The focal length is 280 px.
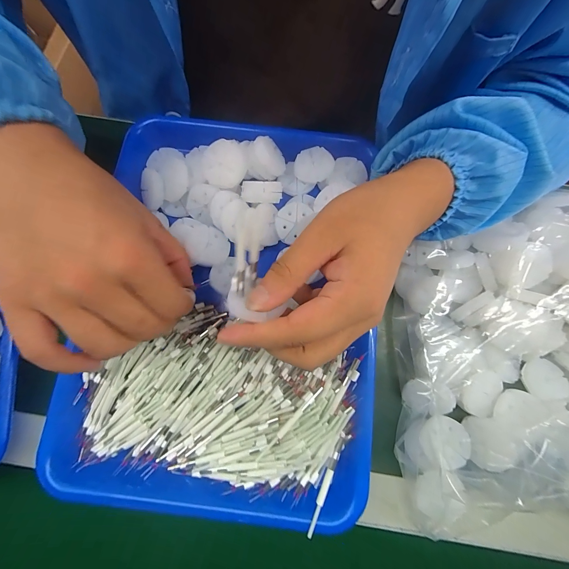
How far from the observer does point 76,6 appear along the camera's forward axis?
0.200 meters

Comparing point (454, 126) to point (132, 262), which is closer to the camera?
point (132, 262)

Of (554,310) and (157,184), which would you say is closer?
(554,310)

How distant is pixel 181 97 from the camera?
280 millimetres

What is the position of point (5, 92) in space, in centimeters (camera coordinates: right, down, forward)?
(-14.8, -10.2, 14.7)

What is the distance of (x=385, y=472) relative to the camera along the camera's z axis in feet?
0.773

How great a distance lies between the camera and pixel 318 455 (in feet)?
0.665

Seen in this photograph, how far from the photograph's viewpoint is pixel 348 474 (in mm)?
210

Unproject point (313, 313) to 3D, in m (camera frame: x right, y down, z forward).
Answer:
(0.016, 0.016, 0.152)

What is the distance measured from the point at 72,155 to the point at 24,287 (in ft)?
0.271

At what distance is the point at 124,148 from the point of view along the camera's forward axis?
262 millimetres

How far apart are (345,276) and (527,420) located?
190mm

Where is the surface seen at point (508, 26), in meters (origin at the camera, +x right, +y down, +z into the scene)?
(0.148, -0.170, 0.182)

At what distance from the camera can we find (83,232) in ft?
0.495

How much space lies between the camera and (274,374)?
0.221m

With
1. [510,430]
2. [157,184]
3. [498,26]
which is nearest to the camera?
[498,26]

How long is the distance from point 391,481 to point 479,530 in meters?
0.061

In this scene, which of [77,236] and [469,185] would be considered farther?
[469,185]

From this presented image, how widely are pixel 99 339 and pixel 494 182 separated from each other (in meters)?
0.281

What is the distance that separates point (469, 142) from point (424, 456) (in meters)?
0.238

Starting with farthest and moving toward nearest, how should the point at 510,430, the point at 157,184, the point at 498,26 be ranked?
the point at 157,184, the point at 510,430, the point at 498,26

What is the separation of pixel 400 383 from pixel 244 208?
20.7 centimetres

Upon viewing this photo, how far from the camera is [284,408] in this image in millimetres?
210
